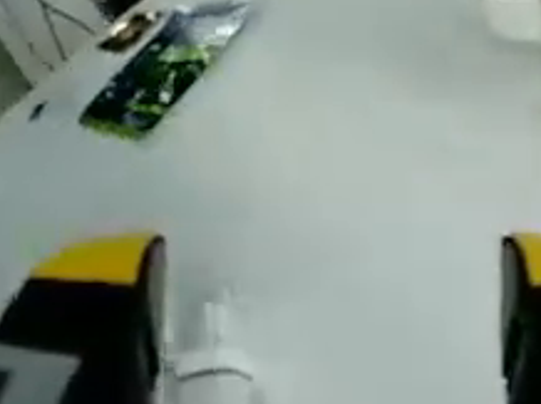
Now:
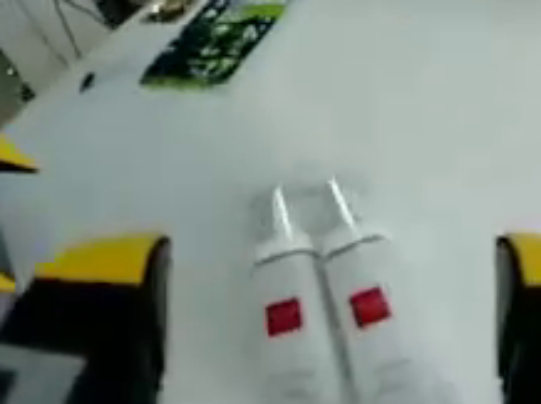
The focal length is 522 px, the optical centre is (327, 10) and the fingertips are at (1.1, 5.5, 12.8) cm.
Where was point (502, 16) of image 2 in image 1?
[452, 82]
